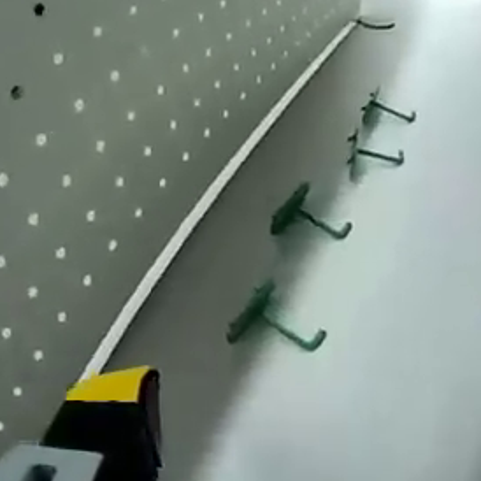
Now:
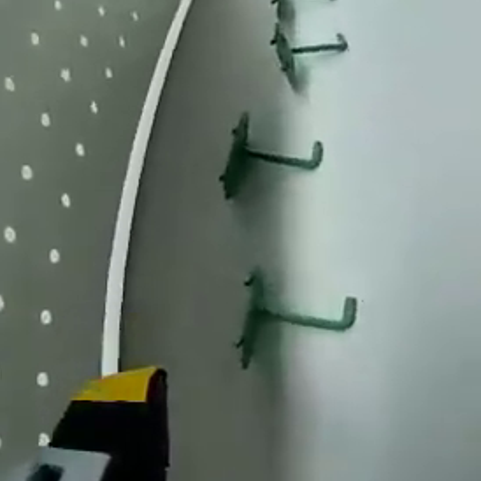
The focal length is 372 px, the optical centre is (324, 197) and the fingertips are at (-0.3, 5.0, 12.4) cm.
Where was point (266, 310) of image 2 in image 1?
[262, 313]
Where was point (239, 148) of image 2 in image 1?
[294, 204]
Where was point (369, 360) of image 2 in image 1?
[317, 379]
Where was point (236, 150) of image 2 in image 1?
[290, 204]
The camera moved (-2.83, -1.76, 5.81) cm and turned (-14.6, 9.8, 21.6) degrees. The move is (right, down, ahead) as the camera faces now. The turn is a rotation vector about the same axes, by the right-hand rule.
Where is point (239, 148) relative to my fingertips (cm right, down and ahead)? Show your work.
Same point in image 1: (294, 204)
Lens distortion: too large to triangulate
Estimated depth ~ 18.0 cm
Right of the camera = (x - centre x) * depth / focal length = (239 - 324) * 18.0 / 372 = -4.1 cm
Down from the camera = (y - centre y) * depth / focal length = (148 - 197) * 18.0 / 372 = -2.4 cm
Offset = (right, down, depth) - fingertips = (-4.1, -2.4, 18.0) - (-0.3, 5.0, 12.4) = (-3.8, -7.4, 5.6) cm
If I closed now, would that point be between the fingertips? no
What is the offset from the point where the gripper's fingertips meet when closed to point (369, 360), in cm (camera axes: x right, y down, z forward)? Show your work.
Same point in image 1: (317, 379)
Lens distortion: noticeable, but triangulation still works here
Corrected for the turn = (317, 379) rotated by (14.6, -9.8, -21.6) degrees = (303, 277)
Disparity in y = 277 - 360 = -83 px
Pixels from centre = 277 - 197 = 80 px
Depth = (focal length * move down - pixels from centre * move ahead) / disparity = (372 * (-1.76) - 80 * 5.81) / (-83) = (-654.72 - 464.8) / (-83) = -1119.52 / (-83) = 13.5 cm
Right of the camera ~ 1.8 cm
Down from the camera ~ 6.4 cm
Offset = (right, down, depth) - fingertips = (1.8, 6.4, 13.5) - (-0.3, 5.0, 12.4) = (2.1, 1.4, 1.1) cm
If I closed now, would that point be between the fingertips? maybe
